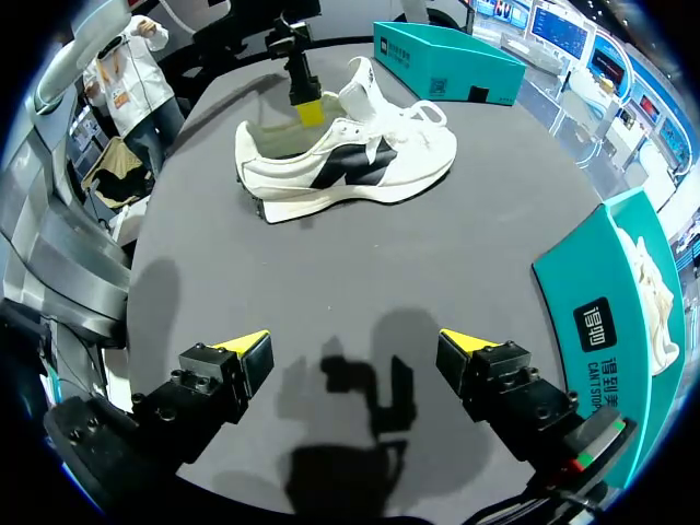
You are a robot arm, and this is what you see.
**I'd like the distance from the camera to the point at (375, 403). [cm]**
Around 19.1 centimeters

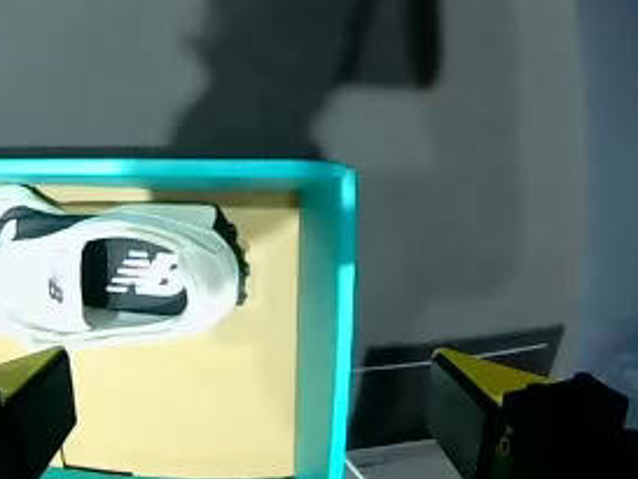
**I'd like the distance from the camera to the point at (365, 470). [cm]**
Around 42.0 centimeters

